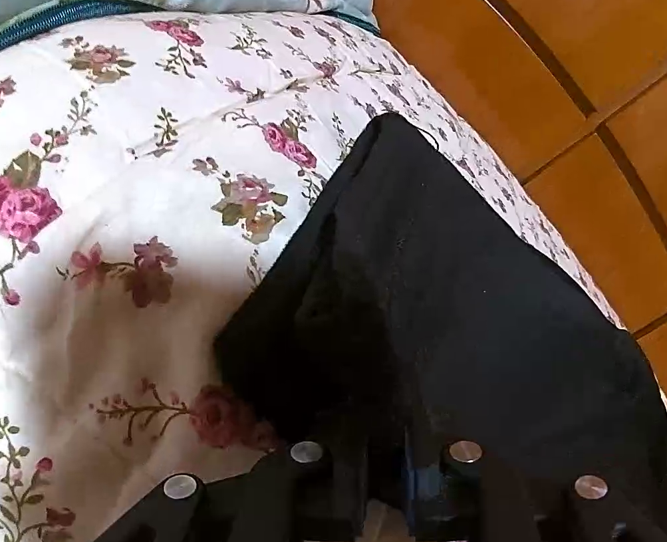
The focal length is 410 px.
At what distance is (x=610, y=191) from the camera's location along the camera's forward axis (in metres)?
0.50

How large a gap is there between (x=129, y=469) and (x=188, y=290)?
0.05 metres

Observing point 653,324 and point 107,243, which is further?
point 653,324

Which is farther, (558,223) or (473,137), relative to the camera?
(558,223)

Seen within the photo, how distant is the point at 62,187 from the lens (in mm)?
90

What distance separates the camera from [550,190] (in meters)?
0.54

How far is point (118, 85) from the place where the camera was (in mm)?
118

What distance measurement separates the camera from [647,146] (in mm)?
443

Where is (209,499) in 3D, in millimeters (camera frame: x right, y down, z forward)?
(-26, 45, 70)

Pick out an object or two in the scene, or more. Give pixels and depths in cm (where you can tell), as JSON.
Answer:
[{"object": "pants", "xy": [458, 316]}, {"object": "bed", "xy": [92, 210], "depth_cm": 9.4}]

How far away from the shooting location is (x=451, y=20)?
18.23 inches

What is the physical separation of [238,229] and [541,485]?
10.8cm

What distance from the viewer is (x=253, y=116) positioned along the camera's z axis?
16.1cm

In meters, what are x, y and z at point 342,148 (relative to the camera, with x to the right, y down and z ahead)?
(0.004, -0.062, 0.201)

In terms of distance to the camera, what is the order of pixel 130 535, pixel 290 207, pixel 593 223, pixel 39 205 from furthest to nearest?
pixel 593 223, pixel 290 207, pixel 39 205, pixel 130 535

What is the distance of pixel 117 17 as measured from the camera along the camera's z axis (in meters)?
0.14

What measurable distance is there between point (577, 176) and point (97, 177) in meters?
0.60

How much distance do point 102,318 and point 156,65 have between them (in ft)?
0.34
